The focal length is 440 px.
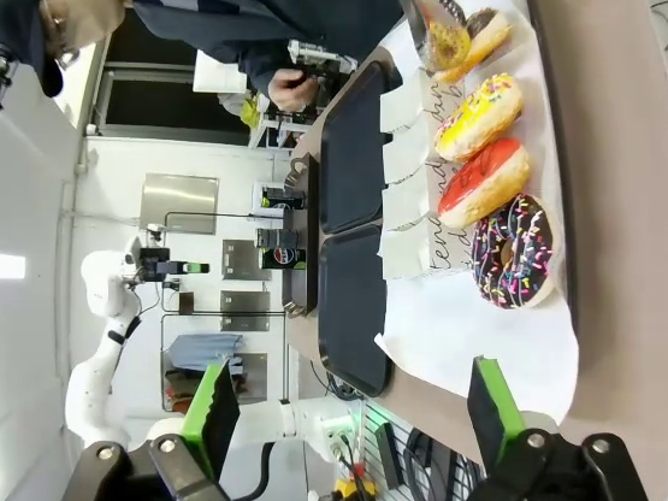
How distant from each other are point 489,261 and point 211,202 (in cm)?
393.5

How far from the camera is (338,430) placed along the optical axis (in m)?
1.032

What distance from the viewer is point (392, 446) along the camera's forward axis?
33.70 inches

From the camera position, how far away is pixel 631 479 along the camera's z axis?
0.069 meters

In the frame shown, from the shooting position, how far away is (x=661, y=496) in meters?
0.195

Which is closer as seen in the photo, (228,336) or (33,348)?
(33,348)

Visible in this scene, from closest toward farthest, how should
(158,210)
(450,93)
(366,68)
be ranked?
(450,93) → (366,68) → (158,210)

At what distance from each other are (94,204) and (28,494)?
8.692ft

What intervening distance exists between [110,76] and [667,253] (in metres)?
4.529

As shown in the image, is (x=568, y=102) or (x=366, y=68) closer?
(x=568, y=102)

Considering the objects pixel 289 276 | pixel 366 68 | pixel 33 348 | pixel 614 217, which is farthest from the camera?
pixel 33 348

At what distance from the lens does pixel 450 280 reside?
42.6 centimetres

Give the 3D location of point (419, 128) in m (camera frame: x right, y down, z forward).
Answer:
(0.084, -0.119, 0.413)

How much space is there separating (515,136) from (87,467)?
338 mm

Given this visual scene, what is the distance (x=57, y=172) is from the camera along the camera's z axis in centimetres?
328.2

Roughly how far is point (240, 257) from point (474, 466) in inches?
144.40

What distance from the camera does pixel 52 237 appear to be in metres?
3.273

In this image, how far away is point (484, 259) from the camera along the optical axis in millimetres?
329

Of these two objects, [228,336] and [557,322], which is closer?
[557,322]

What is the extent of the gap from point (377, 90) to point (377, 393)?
437mm

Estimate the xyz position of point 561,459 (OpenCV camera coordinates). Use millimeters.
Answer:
(53, 49, 85)

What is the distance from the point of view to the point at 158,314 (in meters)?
3.811

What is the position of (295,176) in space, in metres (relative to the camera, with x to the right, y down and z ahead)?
(-0.091, -0.175, 1.025)
